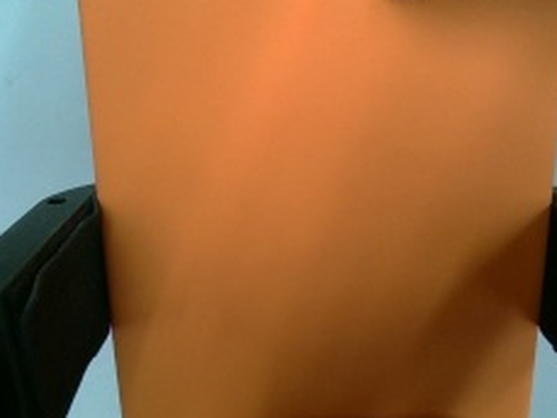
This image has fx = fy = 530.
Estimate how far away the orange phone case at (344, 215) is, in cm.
8.4
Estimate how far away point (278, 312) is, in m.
0.09
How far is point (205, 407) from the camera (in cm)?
9.1
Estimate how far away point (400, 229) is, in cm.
8.3
